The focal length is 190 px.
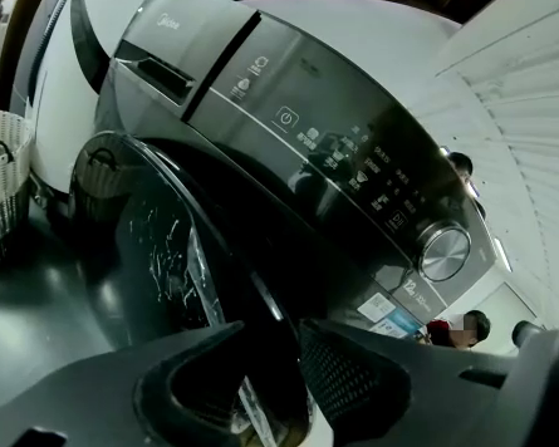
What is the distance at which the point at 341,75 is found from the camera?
0.134m

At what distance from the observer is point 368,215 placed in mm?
167

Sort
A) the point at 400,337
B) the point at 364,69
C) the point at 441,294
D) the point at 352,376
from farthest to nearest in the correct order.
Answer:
the point at 400,337 → the point at 441,294 → the point at 364,69 → the point at 352,376

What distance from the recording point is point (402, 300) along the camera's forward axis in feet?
0.637

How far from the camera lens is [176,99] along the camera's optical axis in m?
0.162

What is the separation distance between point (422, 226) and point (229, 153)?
0.200 meters

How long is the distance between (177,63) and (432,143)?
10.20 inches

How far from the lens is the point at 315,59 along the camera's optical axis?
13.3 cm

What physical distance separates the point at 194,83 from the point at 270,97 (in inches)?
3.18

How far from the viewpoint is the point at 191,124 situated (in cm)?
16.9

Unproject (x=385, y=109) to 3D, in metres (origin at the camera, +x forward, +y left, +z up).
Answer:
(0.137, -0.090, 0.096)

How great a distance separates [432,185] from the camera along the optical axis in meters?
0.148

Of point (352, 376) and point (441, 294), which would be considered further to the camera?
point (441, 294)

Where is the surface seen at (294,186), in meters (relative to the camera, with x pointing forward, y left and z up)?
(0.171, -0.014, 0.034)

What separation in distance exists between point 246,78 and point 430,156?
0.585ft

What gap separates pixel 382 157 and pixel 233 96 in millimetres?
144

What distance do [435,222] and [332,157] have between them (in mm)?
120

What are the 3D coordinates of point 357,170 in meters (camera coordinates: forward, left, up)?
(0.156, -0.067, 0.046)

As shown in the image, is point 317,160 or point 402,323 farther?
point 402,323

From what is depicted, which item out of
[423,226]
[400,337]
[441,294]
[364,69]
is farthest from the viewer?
[400,337]

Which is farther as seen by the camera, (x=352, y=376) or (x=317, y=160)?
(x=317, y=160)

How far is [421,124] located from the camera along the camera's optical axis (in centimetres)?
13.6

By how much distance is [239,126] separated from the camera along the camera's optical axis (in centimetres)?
16.2
